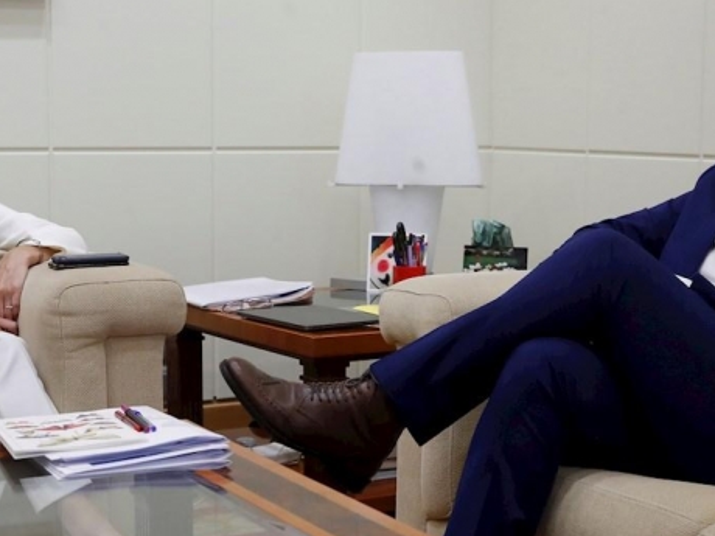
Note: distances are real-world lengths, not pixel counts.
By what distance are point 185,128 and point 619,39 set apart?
1.38 meters

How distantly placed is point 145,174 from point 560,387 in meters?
2.19

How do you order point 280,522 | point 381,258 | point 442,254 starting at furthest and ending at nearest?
point 442,254 → point 381,258 → point 280,522

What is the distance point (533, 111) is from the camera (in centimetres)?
480

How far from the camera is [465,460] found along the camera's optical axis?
2859 mm

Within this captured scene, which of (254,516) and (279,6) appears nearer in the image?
(254,516)

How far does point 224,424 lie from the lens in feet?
15.5

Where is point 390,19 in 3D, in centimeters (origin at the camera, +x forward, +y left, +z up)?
(489, -11, 84)

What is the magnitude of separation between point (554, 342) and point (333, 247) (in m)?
2.25

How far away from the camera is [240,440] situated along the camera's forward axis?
15.0 ft

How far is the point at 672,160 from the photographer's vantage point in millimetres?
4174

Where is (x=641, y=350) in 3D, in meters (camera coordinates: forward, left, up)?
(2.69, -0.53, -0.15)

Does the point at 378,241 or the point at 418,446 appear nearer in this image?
the point at 418,446

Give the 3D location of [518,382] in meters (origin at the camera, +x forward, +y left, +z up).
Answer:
(2.67, -0.30, -0.21)

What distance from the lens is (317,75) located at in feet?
15.7

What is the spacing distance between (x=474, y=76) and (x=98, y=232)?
56.5 inches

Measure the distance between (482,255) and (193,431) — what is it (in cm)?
181

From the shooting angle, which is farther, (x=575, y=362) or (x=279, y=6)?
(x=279, y=6)

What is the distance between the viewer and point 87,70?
440cm

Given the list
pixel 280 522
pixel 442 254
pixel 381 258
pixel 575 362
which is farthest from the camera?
pixel 442 254

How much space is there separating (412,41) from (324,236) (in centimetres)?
73

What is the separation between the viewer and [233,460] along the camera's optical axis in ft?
7.80

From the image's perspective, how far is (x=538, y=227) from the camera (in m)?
4.79
